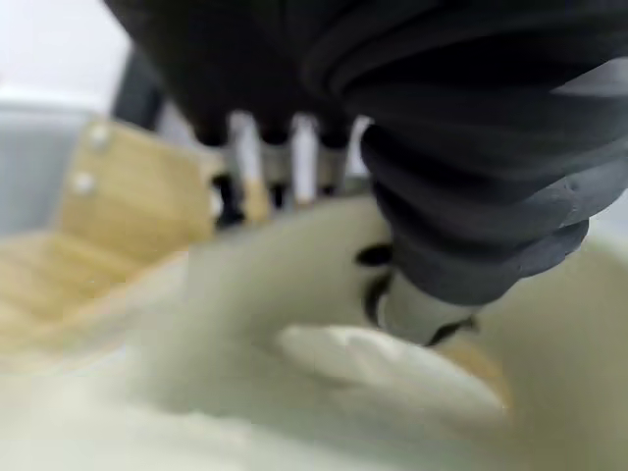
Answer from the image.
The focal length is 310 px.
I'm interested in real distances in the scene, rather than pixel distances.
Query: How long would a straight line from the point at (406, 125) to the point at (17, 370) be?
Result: About 20 centimetres.
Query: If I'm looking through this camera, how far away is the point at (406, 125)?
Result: About 7 centimetres.
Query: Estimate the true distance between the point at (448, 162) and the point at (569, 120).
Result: About 2 centimetres.
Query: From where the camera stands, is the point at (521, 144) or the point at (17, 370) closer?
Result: The point at (521, 144).
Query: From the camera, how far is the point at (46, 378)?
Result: About 14 centimetres.
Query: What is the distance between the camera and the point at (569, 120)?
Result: About 6 centimetres.
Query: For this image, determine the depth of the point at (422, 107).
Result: About 6 centimetres.
